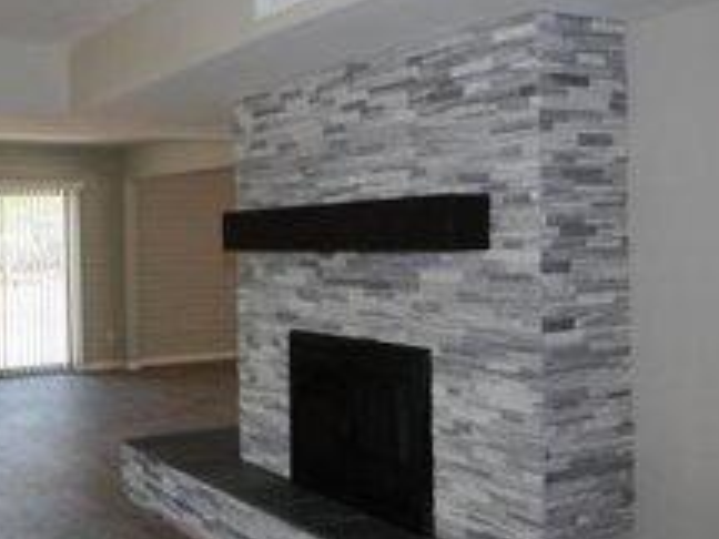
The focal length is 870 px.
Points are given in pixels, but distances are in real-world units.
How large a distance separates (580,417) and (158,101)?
9.69 ft

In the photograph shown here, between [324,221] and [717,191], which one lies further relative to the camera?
[324,221]

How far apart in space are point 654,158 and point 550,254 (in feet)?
1.86

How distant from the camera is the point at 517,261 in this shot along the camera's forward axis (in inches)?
135

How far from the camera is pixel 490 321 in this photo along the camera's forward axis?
11.6 ft

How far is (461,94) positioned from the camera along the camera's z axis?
11.8ft

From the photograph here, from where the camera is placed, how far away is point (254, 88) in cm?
466

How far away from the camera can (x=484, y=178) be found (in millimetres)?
3526

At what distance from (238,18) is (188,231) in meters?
6.75

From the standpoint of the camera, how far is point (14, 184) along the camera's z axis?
28.8 ft

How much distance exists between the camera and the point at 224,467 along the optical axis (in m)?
4.74

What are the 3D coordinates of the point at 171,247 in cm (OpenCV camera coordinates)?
(-228, -26, 1007)

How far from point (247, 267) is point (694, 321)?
7.58 ft

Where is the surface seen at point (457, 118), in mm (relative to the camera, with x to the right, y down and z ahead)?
(348, -606, 3616)

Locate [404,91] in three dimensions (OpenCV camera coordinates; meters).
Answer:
(0.15, -0.76, 3.83)

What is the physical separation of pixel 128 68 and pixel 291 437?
2.16 metres

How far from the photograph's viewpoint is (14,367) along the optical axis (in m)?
9.08

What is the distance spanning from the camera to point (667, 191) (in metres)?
3.54

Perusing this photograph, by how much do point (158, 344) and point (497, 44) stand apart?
7.39m
